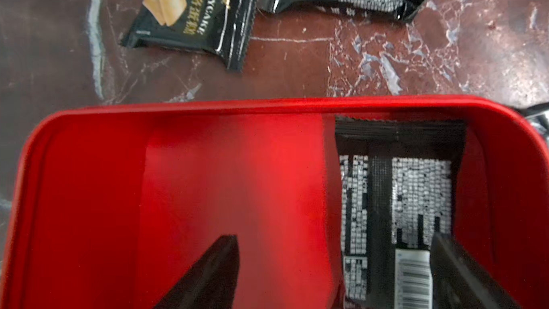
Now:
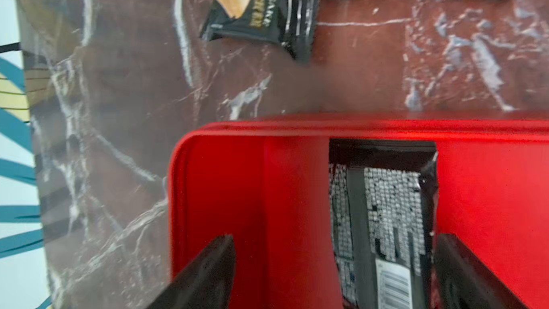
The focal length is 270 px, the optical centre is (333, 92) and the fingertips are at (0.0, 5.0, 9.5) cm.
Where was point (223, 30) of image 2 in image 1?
[151, 37]
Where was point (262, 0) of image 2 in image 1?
[198, 11]
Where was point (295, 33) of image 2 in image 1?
[229, 44]
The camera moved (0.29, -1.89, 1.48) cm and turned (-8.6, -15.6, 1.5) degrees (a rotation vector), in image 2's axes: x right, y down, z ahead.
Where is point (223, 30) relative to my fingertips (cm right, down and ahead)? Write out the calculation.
In image 1: (151, 37)
Lens distortion: small
Without the rotation = (151, 37) rotated by (8.6, 15.6, -1.5) degrees = (237, 7)
Parallax in y = 7 - 30 = -23 px
Pixels from centre = 7 - 92 = -85 px
Depth = (focal length * move down - pixels from centre * move ahead) / parallax = (270 * (-1.89) - (-85) * 1.48) / (-23) = (-510.3 - (-125.8)) / (-23) = -384.5 / (-23) = 16.7 cm
Right of the camera ~ -6.8 cm
Down from the camera ~ -3.6 cm
From the fingertips = (right, down, depth) - fingertips = (-6.8, -3.6, 16.7) - (0.0, 5.0, 9.5) = (-6.8, -8.6, 7.2) cm
Would the fingertips close on that exact spot? no
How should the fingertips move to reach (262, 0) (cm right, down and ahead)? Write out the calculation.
In image 1: (198, 11)
Lens distortion: small
Without the rotation = (198, 11) rotated by (8.6, 15.6, -1.5) degrees = (274, -23)
Parallax in y = -23 - 0 = -23 px
Pixels from centre = -23 - 92 = -115 px
Depth = (focal length * move down - pixels from centre * move ahead) / parallax = (270 * (-1.89) - (-115) * 1.48) / (-23) = (-510.3 - (-170.2)) / (-23) = -340.1 / (-23) = 14.8 cm
Right of the camera ~ -3.9 cm
Down from the camera ~ -4.7 cm
From the fingertips = (right, down, depth) - fingertips = (-3.9, -4.7, 14.8) - (0.0, 5.0, 9.5) = (-3.9, -9.7, 5.3) cm
Would the fingertips close on that exact spot? no
